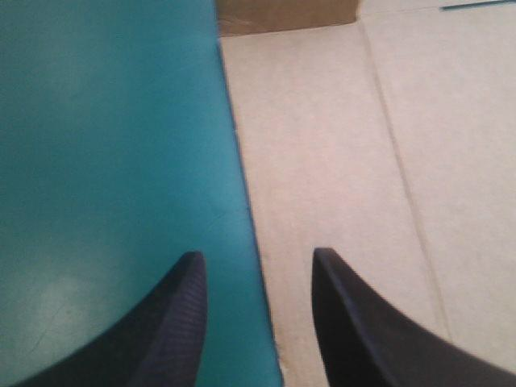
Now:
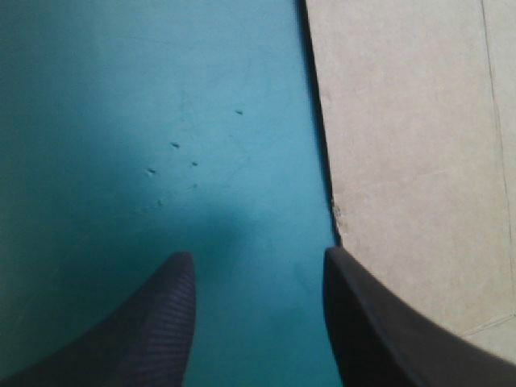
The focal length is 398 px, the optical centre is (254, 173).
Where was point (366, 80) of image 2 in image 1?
[421, 137]
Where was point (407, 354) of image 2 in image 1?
on the gripper
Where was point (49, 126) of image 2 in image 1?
[210, 147]
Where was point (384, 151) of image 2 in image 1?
[436, 190]
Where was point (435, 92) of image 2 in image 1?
[482, 151]
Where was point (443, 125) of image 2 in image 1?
[491, 177]
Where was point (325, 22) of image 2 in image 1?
[390, 98]
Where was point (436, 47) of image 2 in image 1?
[482, 119]
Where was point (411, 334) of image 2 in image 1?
on the gripper
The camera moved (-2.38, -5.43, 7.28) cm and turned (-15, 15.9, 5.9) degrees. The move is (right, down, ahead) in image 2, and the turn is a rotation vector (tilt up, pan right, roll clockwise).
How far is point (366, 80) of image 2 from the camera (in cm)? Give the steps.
In image 1: (421, 137)
Lens distortion: small
Corrected for the turn = (421, 137) rotated by (15, -15.9, -5.9) degrees = (298, 22)
Shift in x = 298 − 366 = -68 px
Pixels from centre = 298 − 254 = 44 px
Depth = (focal length × move right − pixels from centre × move ahead) / shift = (398 × (-2.38) − 44 × 7.28) / (-68) = (-947.24 − 320.32) / (-68) = -1267.56 / (-68) = 18.6 cm
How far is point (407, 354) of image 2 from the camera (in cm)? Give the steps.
In image 1: it moves with the camera, so can't triangulate
Depth by eye ≈ 6.6 cm
